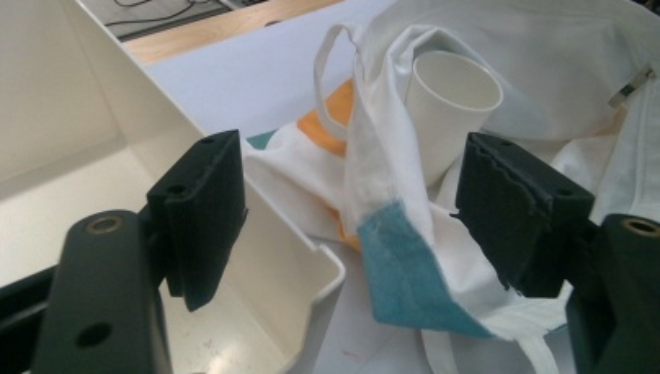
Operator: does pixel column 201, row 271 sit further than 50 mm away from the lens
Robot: Yes.
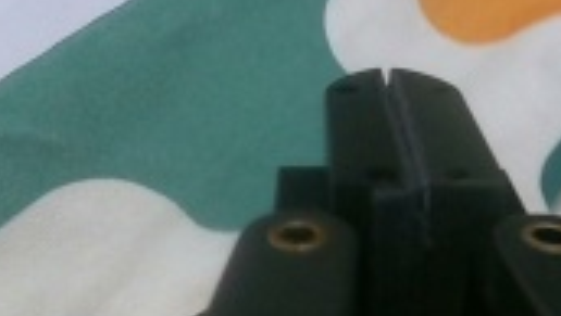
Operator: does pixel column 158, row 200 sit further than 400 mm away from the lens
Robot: No.
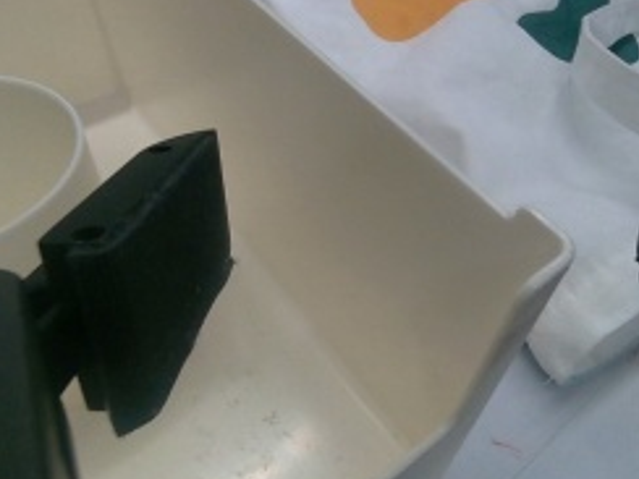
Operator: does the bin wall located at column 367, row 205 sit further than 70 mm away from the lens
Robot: Yes.
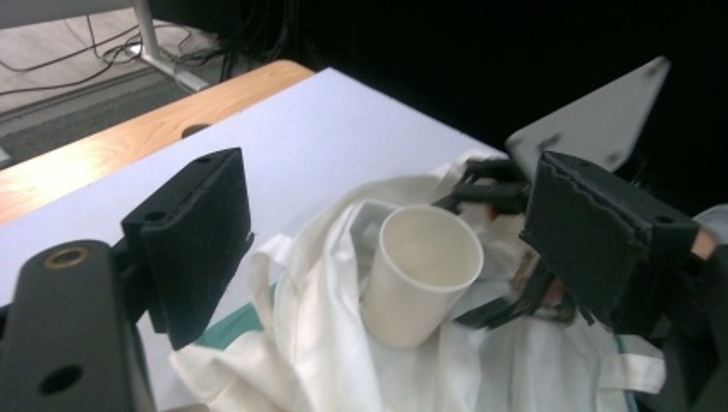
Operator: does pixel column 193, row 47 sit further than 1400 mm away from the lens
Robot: Yes.
